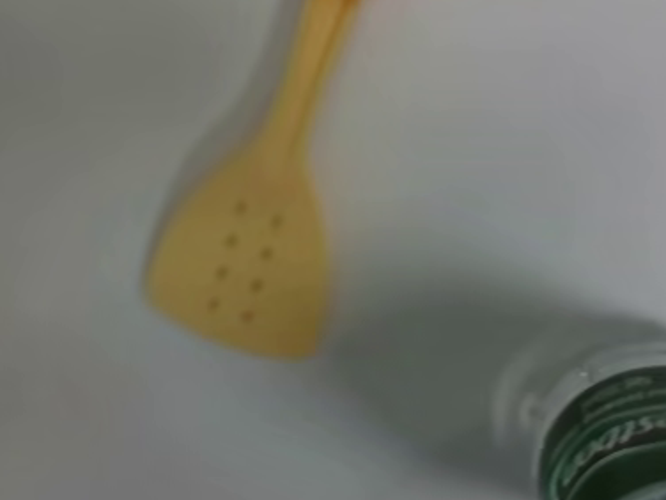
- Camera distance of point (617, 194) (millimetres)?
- 257 mm
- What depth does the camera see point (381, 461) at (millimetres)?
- 278 mm
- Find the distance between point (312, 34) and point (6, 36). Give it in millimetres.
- 83 mm
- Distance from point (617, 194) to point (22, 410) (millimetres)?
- 169 mm
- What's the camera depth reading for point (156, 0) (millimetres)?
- 270 mm
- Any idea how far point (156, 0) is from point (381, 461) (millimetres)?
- 131 mm
